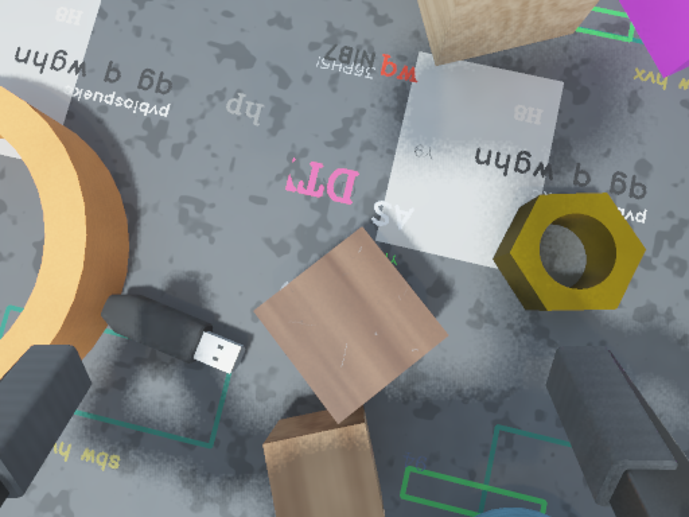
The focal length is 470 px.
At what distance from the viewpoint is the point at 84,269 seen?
0.411 ft

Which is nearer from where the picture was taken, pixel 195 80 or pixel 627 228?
pixel 627 228

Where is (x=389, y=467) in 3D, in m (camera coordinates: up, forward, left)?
(-0.062, 0.141, -0.013)

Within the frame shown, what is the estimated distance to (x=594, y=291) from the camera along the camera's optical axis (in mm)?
128

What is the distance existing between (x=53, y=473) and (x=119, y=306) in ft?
0.18

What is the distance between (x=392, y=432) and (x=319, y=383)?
4.3cm

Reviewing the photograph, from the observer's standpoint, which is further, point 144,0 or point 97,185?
point 144,0

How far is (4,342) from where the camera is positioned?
0.12 meters

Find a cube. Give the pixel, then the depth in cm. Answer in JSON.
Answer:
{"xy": [350, 325], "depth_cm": 11.2}

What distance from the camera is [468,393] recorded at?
14.2cm

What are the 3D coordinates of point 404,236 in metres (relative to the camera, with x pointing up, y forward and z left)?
(0.007, 0.148, -0.019)

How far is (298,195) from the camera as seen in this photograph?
0.15 m

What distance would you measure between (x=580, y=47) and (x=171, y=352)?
0.520 ft

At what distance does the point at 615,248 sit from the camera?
12.9 cm

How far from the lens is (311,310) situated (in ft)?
0.37

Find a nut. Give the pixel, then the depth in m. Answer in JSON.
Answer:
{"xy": [596, 238], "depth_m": 0.138}

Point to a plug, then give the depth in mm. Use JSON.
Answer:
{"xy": [170, 331], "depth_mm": 134}

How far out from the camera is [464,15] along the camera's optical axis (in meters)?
0.13

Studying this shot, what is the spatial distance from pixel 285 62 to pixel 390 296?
9.0 centimetres
